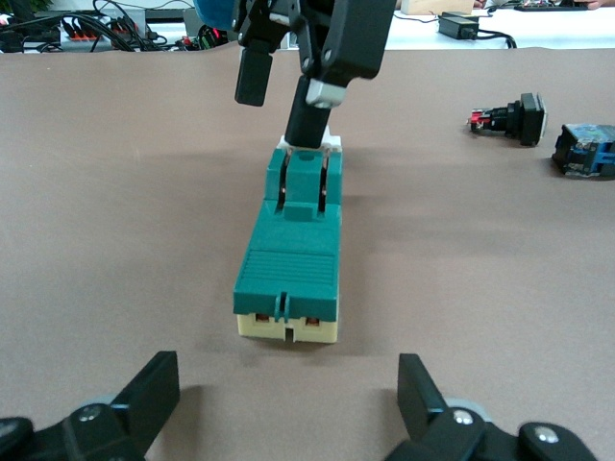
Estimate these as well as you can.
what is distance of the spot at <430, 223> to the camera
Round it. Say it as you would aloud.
twenty-four centimetres
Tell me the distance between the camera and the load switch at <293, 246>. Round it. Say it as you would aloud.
seventeen centimetres
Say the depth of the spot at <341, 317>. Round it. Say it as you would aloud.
eighteen centimetres
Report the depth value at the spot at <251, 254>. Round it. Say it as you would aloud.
seventeen centimetres
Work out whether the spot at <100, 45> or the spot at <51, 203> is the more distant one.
the spot at <100, 45>
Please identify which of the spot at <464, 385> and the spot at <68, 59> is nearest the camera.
the spot at <464, 385>
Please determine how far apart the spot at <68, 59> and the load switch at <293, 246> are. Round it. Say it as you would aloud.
sixty-nine centimetres
